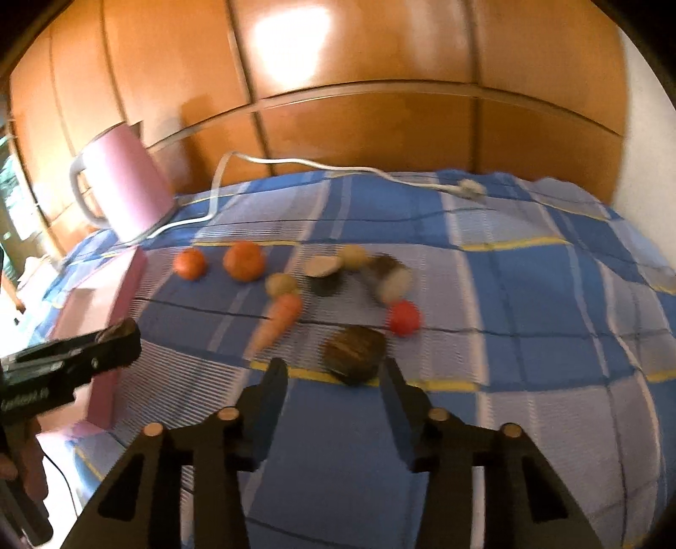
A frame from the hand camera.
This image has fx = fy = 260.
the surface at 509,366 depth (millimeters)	151
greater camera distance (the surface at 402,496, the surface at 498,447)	surface at 402,496
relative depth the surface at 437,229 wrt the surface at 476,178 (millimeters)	-95
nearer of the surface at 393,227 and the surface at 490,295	surface at 490,295
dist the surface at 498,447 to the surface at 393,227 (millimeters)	260
